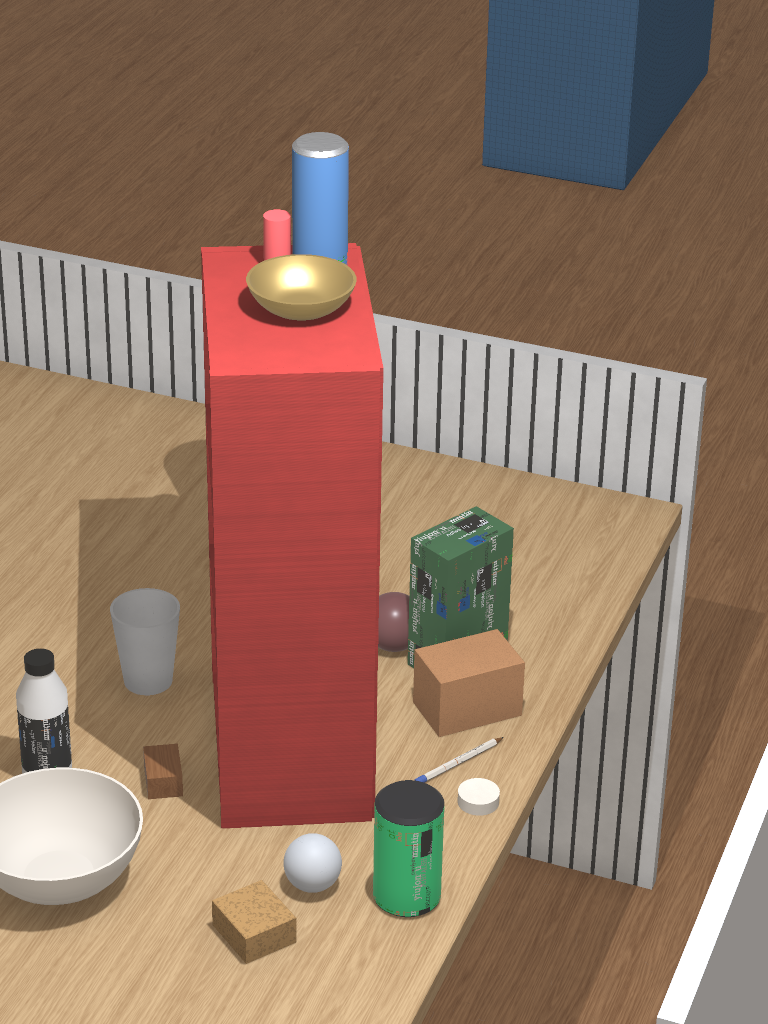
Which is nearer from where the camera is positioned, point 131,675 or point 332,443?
point 332,443

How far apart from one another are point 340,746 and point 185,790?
7.59 inches

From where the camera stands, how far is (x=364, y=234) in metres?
4.97

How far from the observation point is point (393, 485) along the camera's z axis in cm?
298.8

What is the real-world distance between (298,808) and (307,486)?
0.38m

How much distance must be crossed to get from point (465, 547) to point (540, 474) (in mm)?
469

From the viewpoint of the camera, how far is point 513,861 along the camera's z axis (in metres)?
3.34

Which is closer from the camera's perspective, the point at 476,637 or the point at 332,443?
the point at 332,443

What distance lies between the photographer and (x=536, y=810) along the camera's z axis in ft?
10.81

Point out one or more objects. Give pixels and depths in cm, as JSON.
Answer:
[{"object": "box", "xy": [254, 921], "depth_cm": 227.1}]

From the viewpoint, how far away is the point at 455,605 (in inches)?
101.87

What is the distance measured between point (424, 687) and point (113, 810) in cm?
37.5

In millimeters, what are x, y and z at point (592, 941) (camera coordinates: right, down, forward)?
(276, 569, 3203)

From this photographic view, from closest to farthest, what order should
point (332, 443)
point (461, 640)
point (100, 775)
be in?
1. point (332, 443)
2. point (100, 775)
3. point (461, 640)

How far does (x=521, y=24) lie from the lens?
5.06 meters

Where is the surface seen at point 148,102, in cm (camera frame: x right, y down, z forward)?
(-53.8, -93.6, 553.1)

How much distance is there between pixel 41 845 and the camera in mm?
2397

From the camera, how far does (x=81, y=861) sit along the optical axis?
7.813 feet
